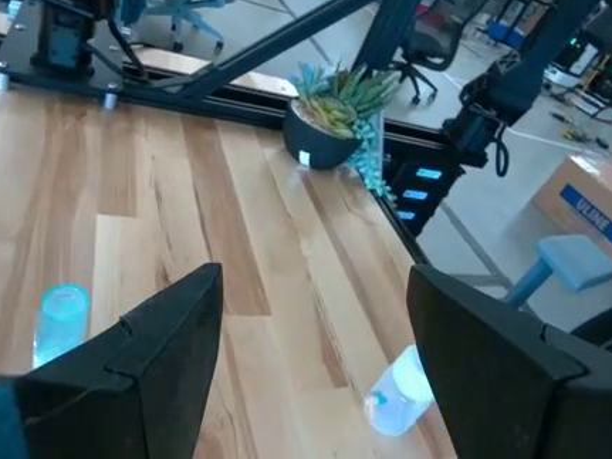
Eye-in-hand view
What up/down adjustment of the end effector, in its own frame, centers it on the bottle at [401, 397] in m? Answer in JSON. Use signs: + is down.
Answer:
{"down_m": 0.156}
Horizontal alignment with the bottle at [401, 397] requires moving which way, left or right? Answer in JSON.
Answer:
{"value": "right"}
